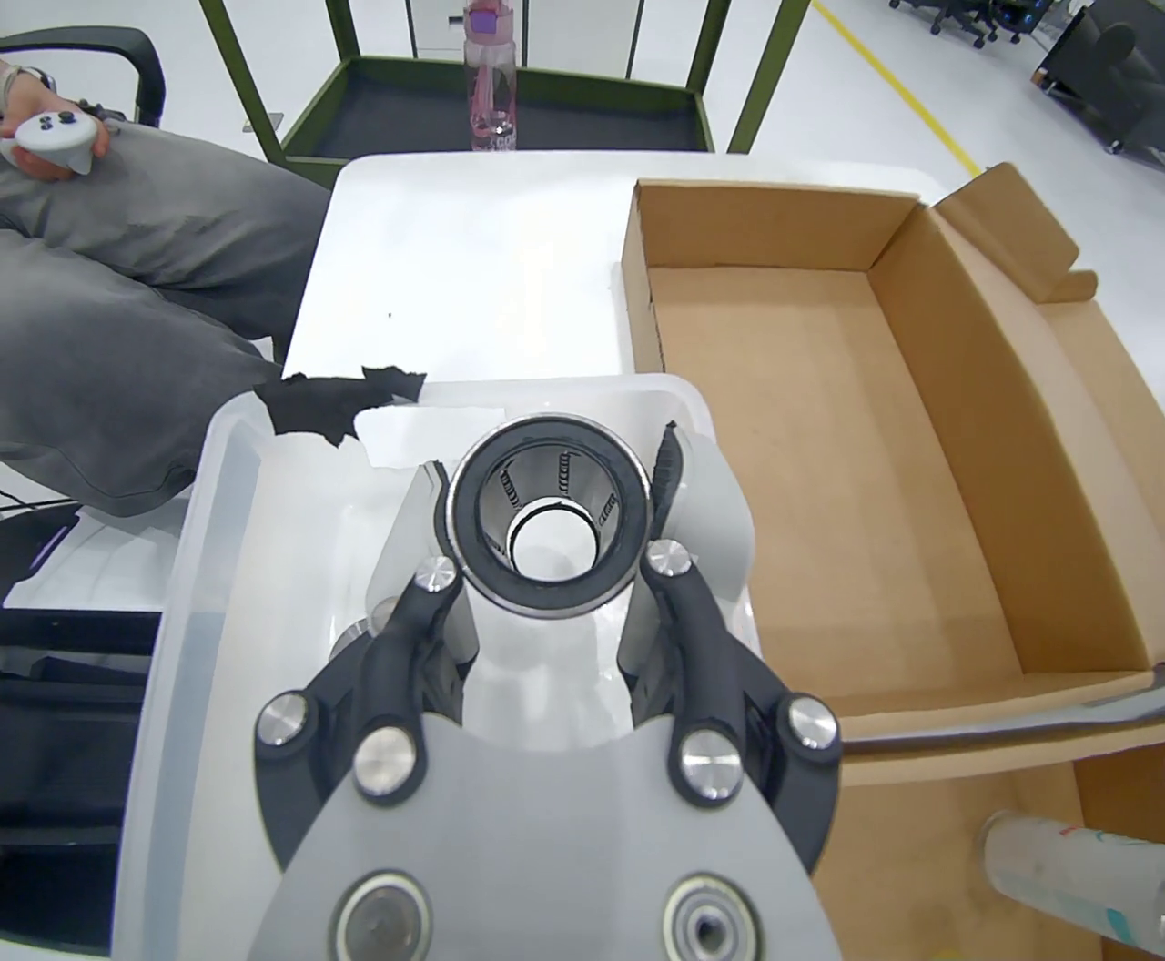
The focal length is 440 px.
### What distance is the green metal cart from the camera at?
I'd say 0.753 m.

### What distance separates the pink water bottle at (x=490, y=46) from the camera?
The depth is 0.562 m.

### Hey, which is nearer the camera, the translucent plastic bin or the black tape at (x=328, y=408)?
I'd say the black tape.

